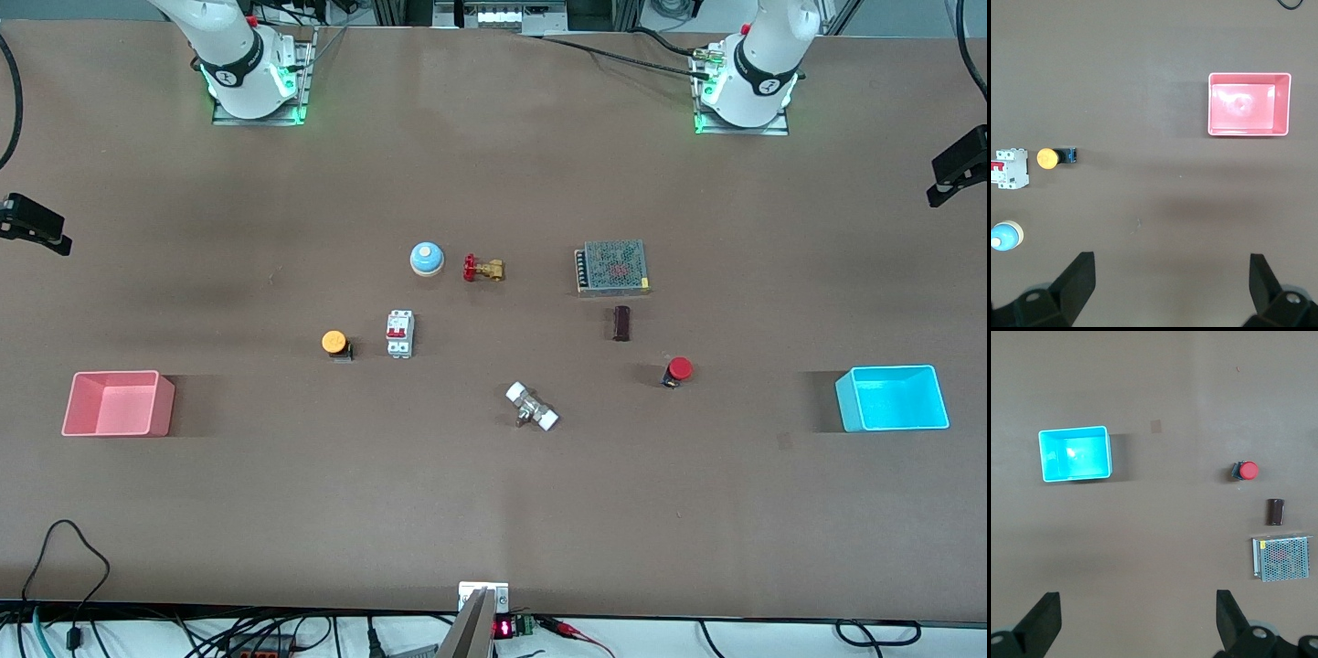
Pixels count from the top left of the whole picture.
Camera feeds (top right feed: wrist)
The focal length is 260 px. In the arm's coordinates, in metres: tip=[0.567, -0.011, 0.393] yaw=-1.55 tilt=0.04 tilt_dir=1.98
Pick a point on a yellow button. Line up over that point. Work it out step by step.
Yellow button: at (1049, 157)
Going straight down, the gripper lands at: (1191, 168)
Error right in the image ~ -0.259 m
Error up in the image ~ 0.035 m
Image right, in the arm's axes = (cos(yaw), sin(yaw)) = (cos(-1.55), sin(-1.55)) = (0.021, -1.000)
Image up, in the arm's axes = (-sin(yaw), cos(yaw)) = (1.000, 0.021)
Move = error right * image right + error up * image up = -0.259 * (0.021, -1.000) + 0.035 * (1.000, 0.021) = (0.030, 0.260) m
New position = tip + move = (0.567, -0.011) + (0.030, 0.260) = (0.597, 0.249) m
Length of the move = sqrt(0.030**2 + 0.260**2) = 0.262 m
Lined up before the move (within 0.02 m)? 0.262 >= 0.02, so no
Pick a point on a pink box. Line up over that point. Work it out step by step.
Pink box: at (1248, 104)
Going straight down, the gripper lands at: (1191, 168)
Error right in the image ~ 0.117 m
Error up in the image ~ 0.132 m
Image right, in the arm's axes = (cos(yaw), sin(yaw)) = (cos(-1.55), sin(-1.55)) = (0.021, -1.000)
Image up, in the arm's axes = (-sin(yaw), cos(yaw)) = (1.000, 0.021)
Move = error right * image right + error up * image up = 0.117 * (0.021, -1.000) + 0.132 * (1.000, 0.021) = (0.134, -0.114) m
New position = tip + move = (0.567, -0.011) + (0.134, -0.114) = (0.701, -0.125) m
Length of the move = sqrt(0.134**2 + (-0.114)**2) = 0.176 m
Lined up before the move (within 0.02 m)? 0.176 >= 0.02, so no
